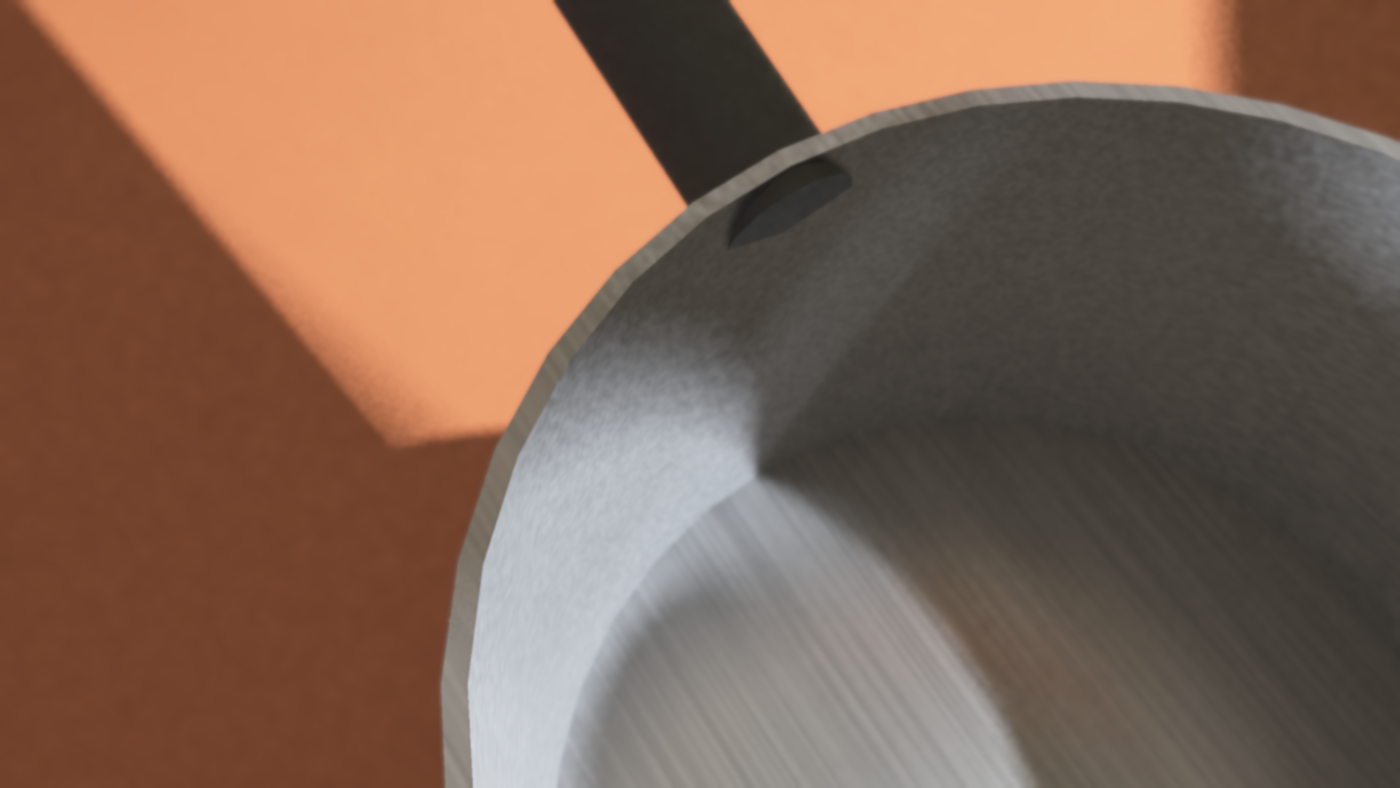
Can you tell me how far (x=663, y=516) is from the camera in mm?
253

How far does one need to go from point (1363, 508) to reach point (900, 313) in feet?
0.291

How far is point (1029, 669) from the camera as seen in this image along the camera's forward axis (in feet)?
0.840

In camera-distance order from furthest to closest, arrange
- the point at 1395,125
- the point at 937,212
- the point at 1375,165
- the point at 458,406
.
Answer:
the point at 1395,125, the point at 458,406, the point at 937,212, the point at 1375,165

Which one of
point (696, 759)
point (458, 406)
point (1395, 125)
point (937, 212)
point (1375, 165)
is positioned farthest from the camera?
point (1395, 125)

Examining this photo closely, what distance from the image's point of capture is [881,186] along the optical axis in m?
0.210

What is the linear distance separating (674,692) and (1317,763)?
0.368ft

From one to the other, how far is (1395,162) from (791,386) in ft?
0.329

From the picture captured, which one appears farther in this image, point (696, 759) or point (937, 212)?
point (696, 759)

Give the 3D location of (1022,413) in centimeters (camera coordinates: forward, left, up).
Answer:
(27.8, -6.3, -0.4)

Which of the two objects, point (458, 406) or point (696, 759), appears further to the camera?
point (458, 406)

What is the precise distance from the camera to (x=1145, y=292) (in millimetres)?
239

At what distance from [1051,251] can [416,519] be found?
4.98 inches

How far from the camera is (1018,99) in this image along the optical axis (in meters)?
0.201

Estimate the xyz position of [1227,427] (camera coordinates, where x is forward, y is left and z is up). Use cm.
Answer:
(26.1, -9.6, -0.6)

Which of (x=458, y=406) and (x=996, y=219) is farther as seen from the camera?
(x=458, y=406)

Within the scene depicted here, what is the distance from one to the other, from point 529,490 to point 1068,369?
12.1cm

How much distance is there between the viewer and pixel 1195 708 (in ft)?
0.830

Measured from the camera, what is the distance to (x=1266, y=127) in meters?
0.202

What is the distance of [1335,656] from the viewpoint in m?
0.258

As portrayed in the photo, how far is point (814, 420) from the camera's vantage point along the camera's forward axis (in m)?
0.266

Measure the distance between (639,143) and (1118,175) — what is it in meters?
0.128

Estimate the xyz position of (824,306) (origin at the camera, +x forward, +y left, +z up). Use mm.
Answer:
(232, -20, 14)
